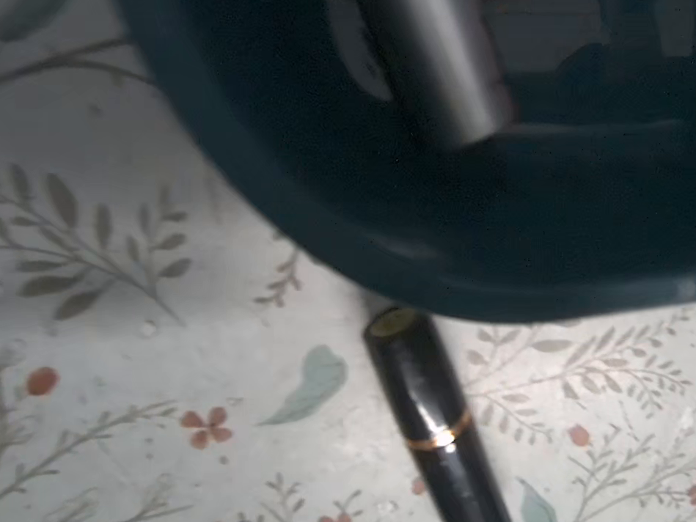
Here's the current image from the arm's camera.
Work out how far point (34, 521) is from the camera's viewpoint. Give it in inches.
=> approx. 6.2in
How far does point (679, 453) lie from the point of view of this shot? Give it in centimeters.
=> approx. 15.1cm
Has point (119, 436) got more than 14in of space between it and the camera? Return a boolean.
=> false
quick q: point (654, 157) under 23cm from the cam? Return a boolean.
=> true
